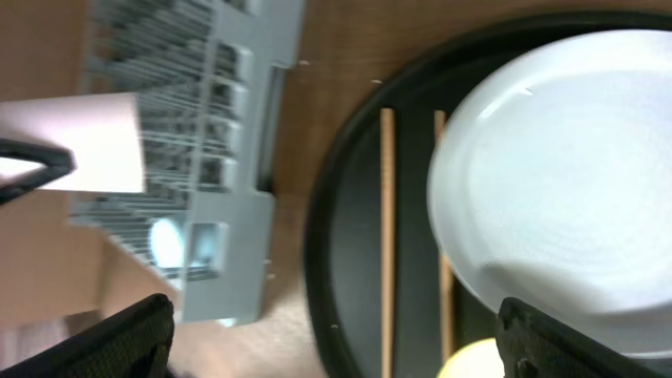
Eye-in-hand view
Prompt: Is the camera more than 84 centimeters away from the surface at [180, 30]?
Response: nope

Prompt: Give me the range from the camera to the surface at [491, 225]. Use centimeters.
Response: 25 centimeters

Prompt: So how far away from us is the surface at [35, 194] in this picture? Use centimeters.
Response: 72 centimeters

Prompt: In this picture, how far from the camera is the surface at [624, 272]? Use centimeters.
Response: 20 centimeters

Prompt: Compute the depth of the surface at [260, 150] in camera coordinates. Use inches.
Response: 16 inches

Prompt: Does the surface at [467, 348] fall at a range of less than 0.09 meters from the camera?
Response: nope

